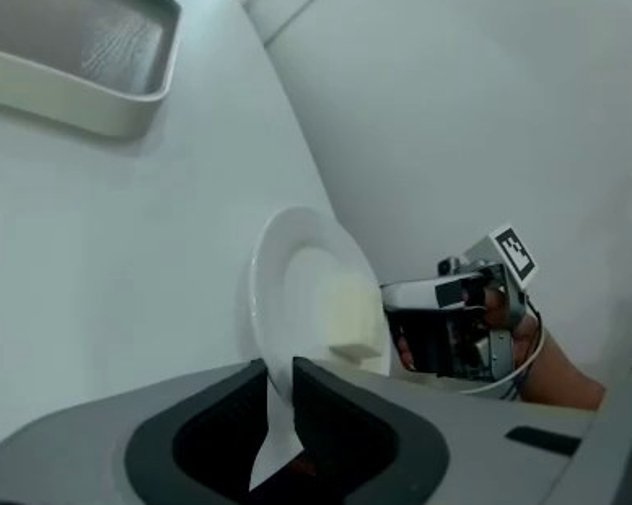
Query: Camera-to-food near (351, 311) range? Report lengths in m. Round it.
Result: 0.17 m
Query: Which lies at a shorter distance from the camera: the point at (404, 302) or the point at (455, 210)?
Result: The point at (404, 302)
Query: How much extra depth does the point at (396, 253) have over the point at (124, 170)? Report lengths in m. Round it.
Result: 0.34 m
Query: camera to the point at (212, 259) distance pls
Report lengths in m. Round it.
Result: 0.14 m
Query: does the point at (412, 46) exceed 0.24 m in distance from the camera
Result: Yes
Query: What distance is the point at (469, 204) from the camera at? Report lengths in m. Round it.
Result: 0.38 m
